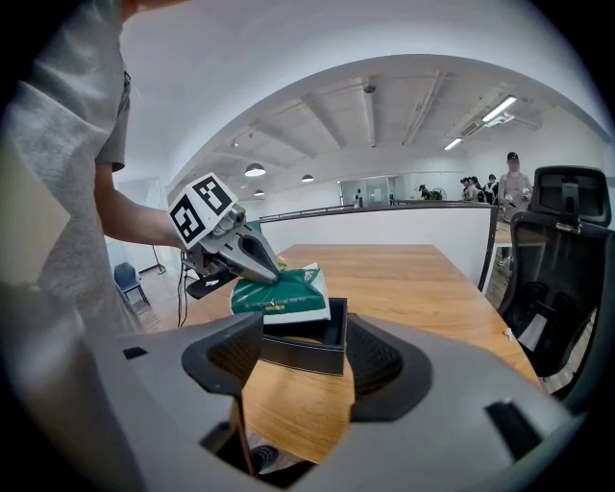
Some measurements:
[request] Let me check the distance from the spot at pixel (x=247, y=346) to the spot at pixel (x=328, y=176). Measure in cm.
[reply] 704
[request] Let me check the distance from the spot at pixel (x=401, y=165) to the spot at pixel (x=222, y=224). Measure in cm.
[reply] 733
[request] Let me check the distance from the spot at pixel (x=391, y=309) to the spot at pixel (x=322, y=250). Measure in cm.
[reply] 65
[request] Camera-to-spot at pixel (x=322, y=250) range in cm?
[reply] 98
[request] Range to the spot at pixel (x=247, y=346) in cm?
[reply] 7
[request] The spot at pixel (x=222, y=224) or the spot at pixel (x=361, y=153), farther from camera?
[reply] spot at pixel (x=361, y=153)
